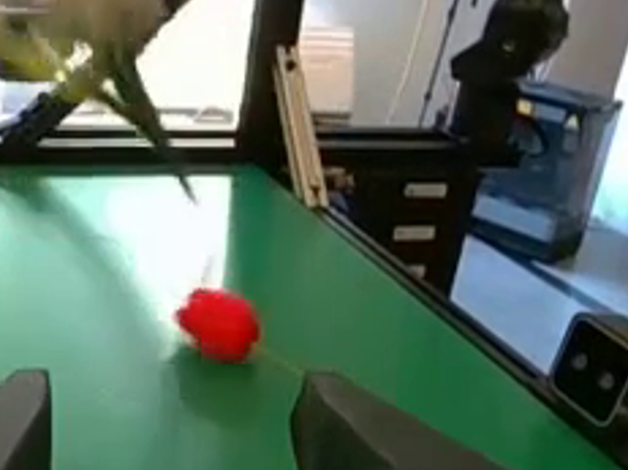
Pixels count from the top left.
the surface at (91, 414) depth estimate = 42.0 centimeters
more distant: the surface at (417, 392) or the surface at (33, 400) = the surface at (417, 392)
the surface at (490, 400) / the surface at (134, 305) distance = 21.0 centimeters
